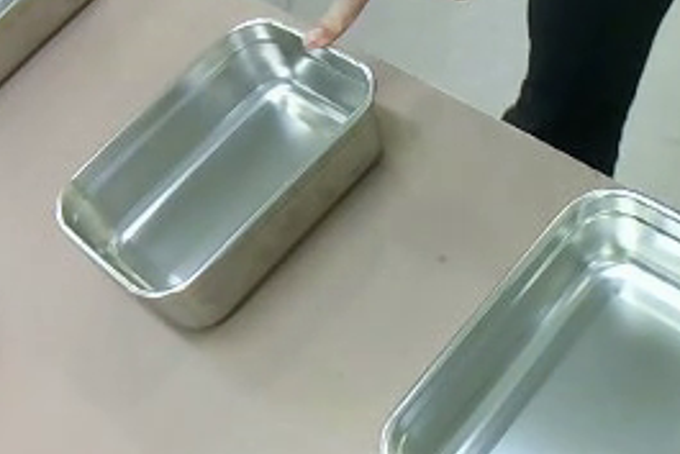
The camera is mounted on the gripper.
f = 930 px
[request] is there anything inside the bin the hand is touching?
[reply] No, it looks empty.
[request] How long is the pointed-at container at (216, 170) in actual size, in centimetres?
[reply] 19.1 cm.
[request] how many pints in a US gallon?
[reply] 8 pints
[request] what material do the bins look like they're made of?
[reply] They look like shiny metal, probably stainless steel.
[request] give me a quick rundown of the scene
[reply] Rectangular open-top pans sit on a plain beige-brown tabletop, with one fully in view and others cut off at the right edge and top-left corner. Someone's hand is touching the rim of the fully visible one. A dark-clothed leg and a grey floor can be seen beyond the table.
